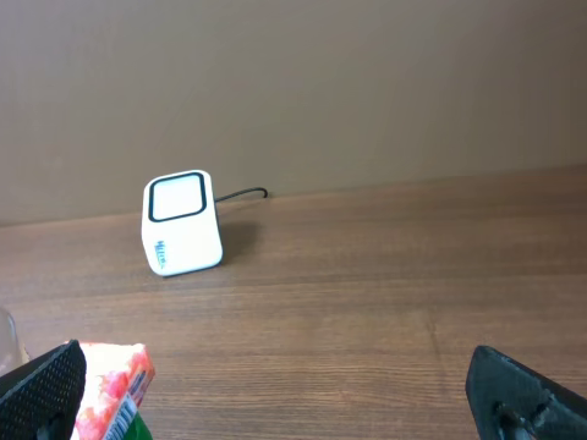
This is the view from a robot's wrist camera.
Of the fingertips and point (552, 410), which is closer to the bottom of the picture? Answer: Point (552, 410)
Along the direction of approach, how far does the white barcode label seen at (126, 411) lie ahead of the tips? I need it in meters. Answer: 0.06 m
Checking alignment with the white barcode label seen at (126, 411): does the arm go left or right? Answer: Left
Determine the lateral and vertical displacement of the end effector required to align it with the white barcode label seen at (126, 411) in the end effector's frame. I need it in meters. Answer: 0.07 m left / 0.09 m down
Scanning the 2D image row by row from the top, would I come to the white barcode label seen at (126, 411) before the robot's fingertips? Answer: No
